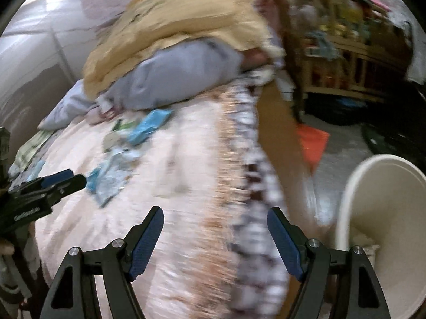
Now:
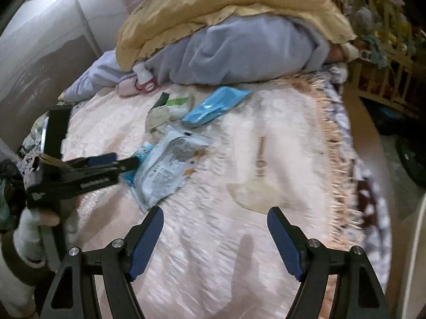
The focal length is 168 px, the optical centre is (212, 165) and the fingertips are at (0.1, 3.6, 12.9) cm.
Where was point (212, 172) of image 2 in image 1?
[140, 175]
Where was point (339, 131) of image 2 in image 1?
[235, 127]
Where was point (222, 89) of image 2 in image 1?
[153, 112]
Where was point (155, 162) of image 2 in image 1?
[104, 173]
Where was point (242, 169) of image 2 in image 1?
[159, 170]
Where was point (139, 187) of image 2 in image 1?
[96, 191]
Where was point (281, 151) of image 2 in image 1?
[185, 152]
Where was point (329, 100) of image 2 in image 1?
[236, 103]
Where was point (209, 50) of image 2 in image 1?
[141, 82]
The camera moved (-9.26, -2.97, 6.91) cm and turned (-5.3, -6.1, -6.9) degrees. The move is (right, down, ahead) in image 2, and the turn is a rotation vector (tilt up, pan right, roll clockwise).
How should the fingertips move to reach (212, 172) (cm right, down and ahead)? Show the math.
Same point in image 1: (140, 175)
Lens distortion: too large to triangulate
Depth by eye ≈ 20.8 cm
Right of the camera = (x − centre x) × depth / focal length = (212 − 212) × 20.8 / 168 = 0.0 cm
Down from the camera = (y − centre y) × depth / focal length = (172 − 165) × 20.8 / 168 = 0.9 cm
From the fingertips = (right, down, depth) − fingertips = (0.0, 0.9, 20.8) − (0.1, 3.6, 12.9) = (-0.1, -2.7, 7.9) cm
If I closed now, would that point be between the fingertips? no
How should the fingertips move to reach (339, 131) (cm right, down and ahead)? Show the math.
Same point in image 1: (235, 127)
Lens distortion: too large to triangulate
Depth by eye ≈ 16.4 cm
Right of the camera ≈ 16.1 cm
Down from the camera ≈ -4.3 cm
From the fingertips = (right, down, depth) − fingertips = (16.1, -4.3, 16.4) − (0.1, 3.6, 12.9) = (16.0, -7.9, 3.5) cm
If I closed now, would that point be between the fingertips? no
